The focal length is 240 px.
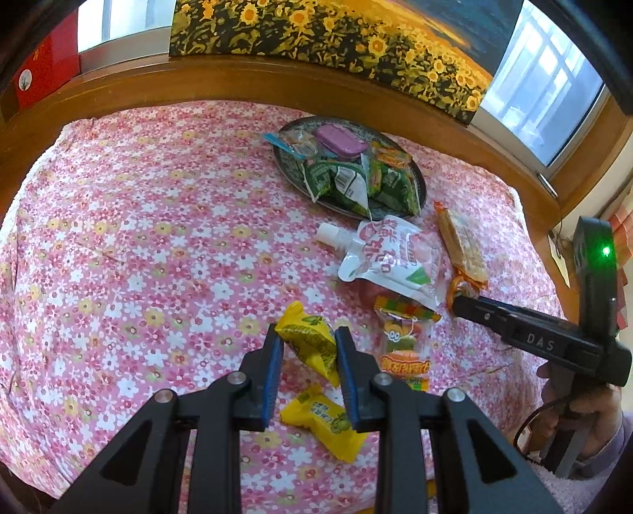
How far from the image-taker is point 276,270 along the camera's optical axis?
0.17 metres

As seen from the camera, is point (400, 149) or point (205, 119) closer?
point (205, 119)

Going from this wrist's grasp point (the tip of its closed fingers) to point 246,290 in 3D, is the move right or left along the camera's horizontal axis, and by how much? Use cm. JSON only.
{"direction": "left", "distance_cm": 3.8}

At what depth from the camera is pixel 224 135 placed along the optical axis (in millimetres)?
220

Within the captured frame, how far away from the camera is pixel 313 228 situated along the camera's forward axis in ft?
0.63

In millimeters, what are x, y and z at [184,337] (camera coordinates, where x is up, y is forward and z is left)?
(-40, 125, 72)

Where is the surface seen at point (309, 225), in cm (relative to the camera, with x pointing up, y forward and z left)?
(3.5, 19.3, -0.2)

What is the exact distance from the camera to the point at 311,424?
105mm

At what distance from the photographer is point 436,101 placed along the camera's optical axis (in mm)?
278

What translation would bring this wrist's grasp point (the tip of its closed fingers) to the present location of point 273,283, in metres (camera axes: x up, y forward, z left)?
(0.025, 0.028, 0.021)

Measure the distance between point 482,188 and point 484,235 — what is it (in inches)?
5.16

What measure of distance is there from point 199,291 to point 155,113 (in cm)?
24.1

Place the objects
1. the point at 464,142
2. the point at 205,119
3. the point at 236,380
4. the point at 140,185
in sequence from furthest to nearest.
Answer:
the point at 464,142
the point at 205,119
the point at 140,185
the point at 236,380

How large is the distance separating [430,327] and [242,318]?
5.61 inches

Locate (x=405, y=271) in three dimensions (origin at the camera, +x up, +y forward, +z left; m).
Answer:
(-0.001, 0.146, -0.063)

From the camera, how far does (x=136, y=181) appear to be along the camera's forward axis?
0.17 meters

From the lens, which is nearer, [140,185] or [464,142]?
[140,185]

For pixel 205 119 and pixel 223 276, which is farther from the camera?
pixel 205 119

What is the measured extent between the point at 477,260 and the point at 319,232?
0.17 meters

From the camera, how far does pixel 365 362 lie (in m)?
0.09

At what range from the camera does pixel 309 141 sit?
0.737 ft

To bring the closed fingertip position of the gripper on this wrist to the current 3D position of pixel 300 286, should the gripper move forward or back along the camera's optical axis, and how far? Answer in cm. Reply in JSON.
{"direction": "forward", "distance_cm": 3.2}

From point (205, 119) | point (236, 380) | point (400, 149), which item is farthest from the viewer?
point (400, 149)

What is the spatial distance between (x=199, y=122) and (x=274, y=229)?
17.2 cm

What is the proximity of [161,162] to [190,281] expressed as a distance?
0.467 feet

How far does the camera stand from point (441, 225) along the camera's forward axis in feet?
0.76

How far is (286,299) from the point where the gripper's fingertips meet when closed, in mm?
32
